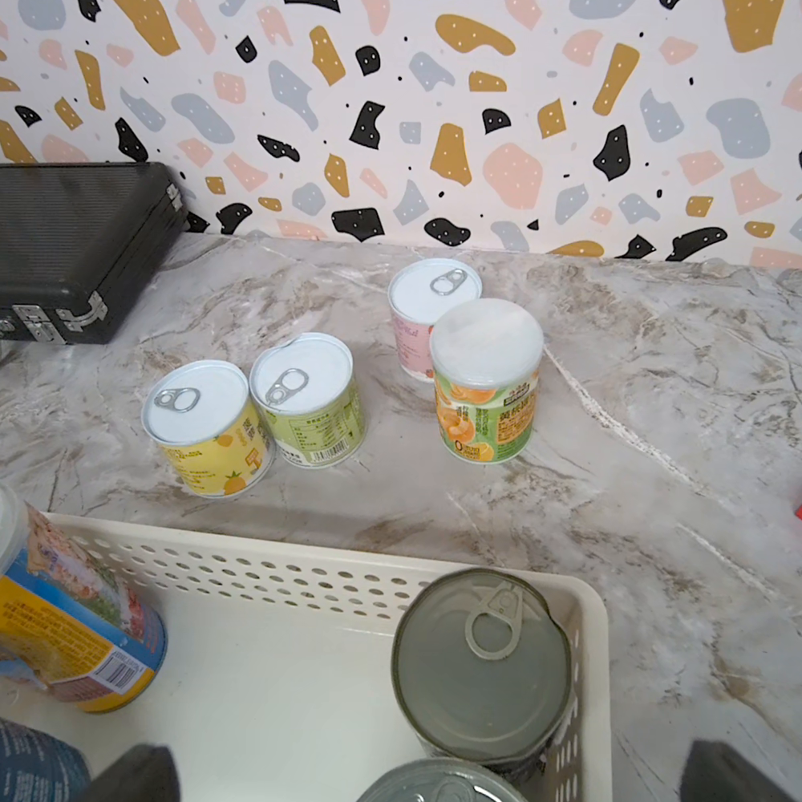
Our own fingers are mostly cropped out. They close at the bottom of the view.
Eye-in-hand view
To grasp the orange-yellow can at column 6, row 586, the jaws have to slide left.
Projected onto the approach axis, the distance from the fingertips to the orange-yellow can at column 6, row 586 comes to 123 mm.
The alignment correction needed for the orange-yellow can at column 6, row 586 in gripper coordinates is 186 mm left and 61 mm down.
